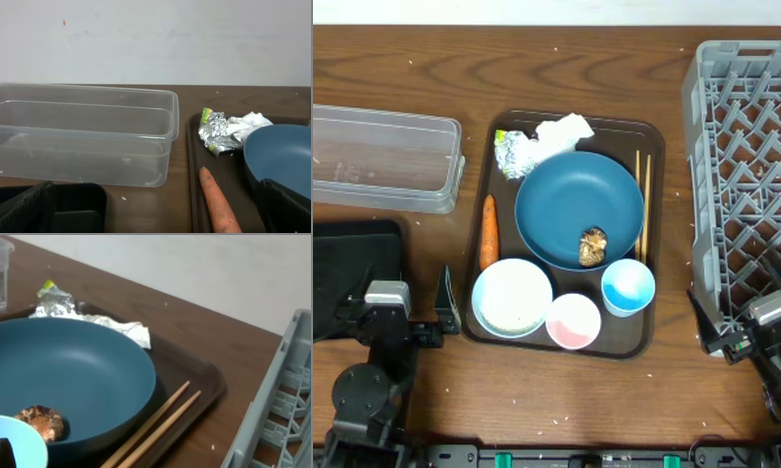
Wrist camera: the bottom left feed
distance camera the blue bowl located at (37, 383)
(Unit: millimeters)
Approximately 382 millimeters.
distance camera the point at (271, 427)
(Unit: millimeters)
Approximately 360 millimeters.
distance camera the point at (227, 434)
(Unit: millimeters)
Approximately 362 millimeters.
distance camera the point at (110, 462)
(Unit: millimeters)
Approximately 300 millimeters.
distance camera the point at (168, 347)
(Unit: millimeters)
Approximately 480 millimeters.
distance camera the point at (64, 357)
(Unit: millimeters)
Approximately 414 millimeters.
